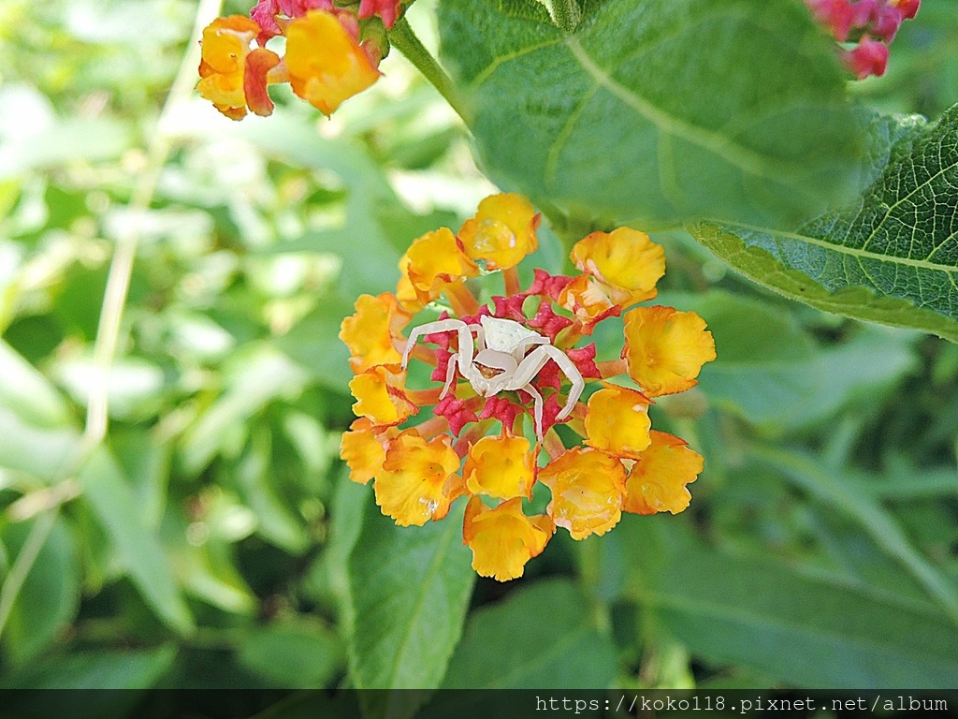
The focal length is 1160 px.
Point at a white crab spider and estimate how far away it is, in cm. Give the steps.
Pixel: (502, 359)
Endpoints: (412, 330), (583, 387)
Span in the image = sqrt((583 - 412)**2 + (387 - 330)**2) = 180 px
Real span ~ 1.7 cm
Depth = focal length * real span / span in the image = 1160 * 1.7 / 180 = 11.0 cm
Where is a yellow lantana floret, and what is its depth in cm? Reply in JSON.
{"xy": [326, 62], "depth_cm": 9.4}
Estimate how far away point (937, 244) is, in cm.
10.2
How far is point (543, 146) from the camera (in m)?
0.083
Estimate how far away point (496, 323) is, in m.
0.108
